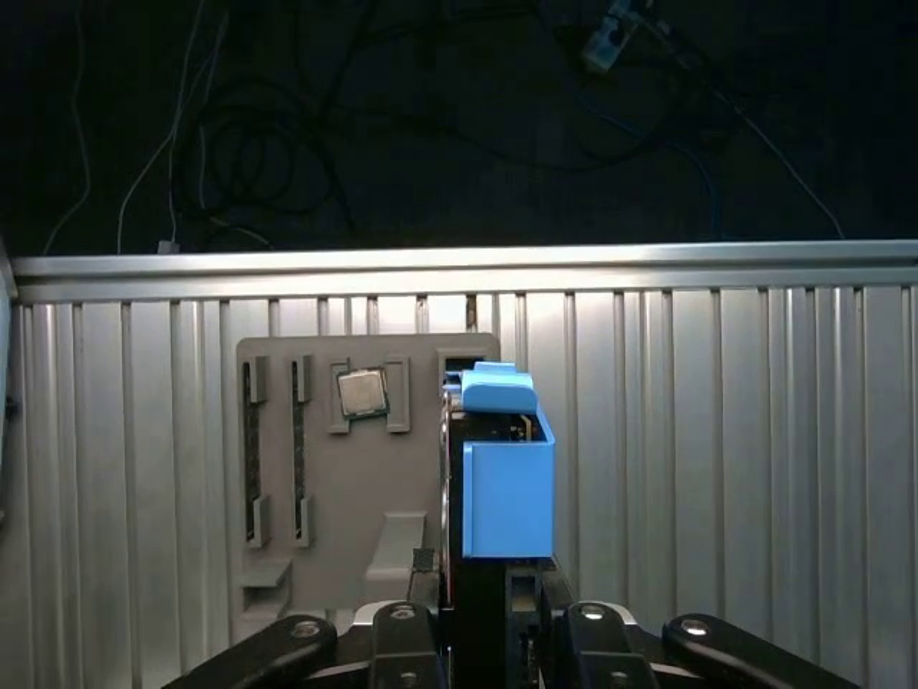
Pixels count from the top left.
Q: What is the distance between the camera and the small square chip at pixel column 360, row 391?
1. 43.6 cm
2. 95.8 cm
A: 1. 43.6 cm
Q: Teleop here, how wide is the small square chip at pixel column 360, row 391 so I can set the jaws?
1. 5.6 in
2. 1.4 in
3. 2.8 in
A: 2. 1.4 in
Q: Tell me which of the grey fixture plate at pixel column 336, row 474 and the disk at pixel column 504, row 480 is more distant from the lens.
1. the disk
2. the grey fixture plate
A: 2. the grey fixture plate
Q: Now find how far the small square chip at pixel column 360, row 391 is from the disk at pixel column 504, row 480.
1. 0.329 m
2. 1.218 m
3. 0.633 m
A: 1. 0.329 m
